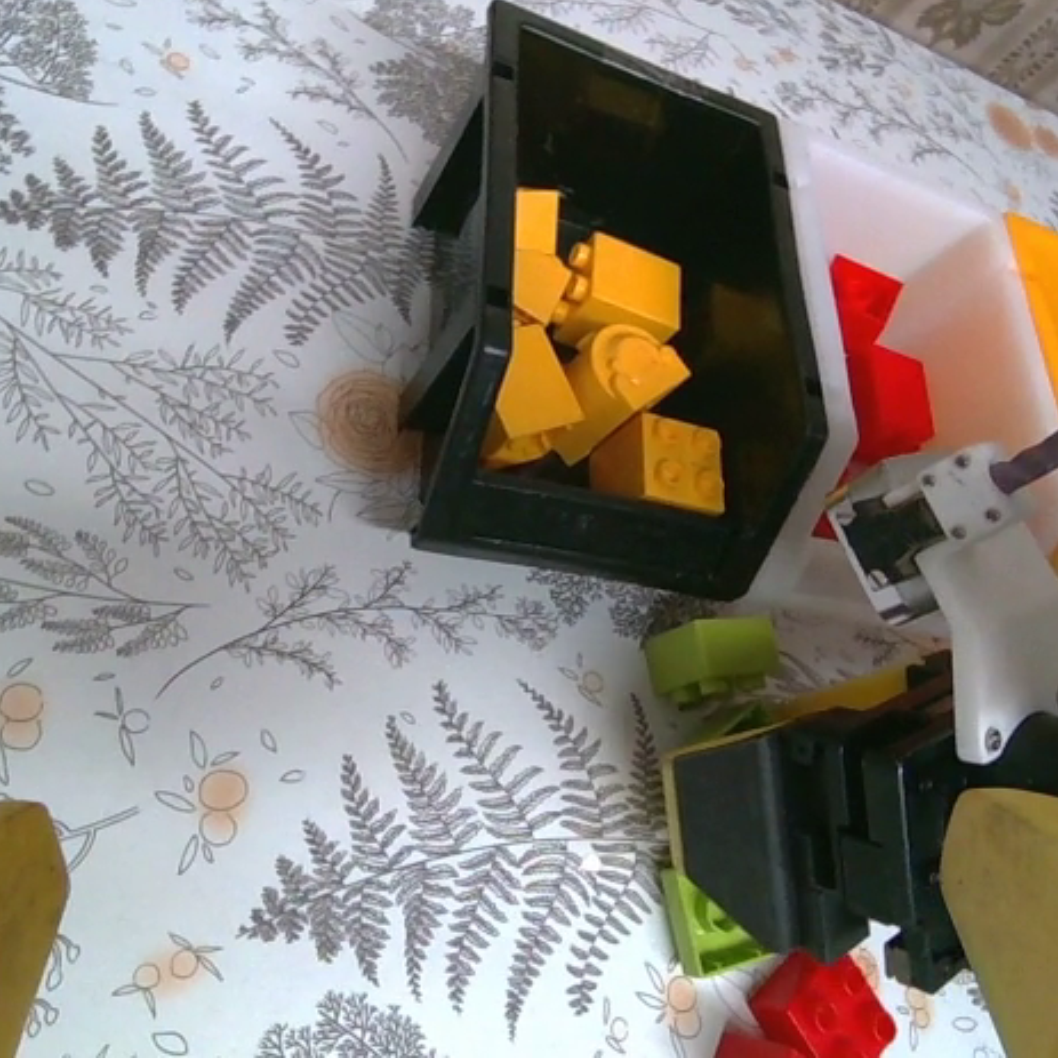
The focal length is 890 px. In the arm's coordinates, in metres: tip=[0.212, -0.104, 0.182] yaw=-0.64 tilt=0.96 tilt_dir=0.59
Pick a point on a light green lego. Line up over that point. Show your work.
Light green lego: pixel (723, 656)
Where the gripper would land: (227, 889)
Offset right in the picture ~ 0.146 m
Offset up in the picture ~ 0.070 m
Picture right, in the arm's axes = (cos(yaw), sin(yaw)) = (cos(-0.64), sin(-0.64)) = (0.802, -0.597)
Picture up, in the arm's axes = (-sin(yaw), cos(yaw)) = (0.597, 0.802)
Move = offset right * picture right + offset up * picture up = 0.146 * (0.802, -0.597) + 0.070 * (0.597, 0.802) = (0.159, -0.031) m
Target = tip + move = (0.212, -0.104) + (0.159, -0.031) = (0.371, -0.135) m
Distance to move = sqrt(0.159**2 + (-0.031)**2) = 0.162 m
Lined up to begin with (within 0.02 m)? 0.162 >= 0.02, so no
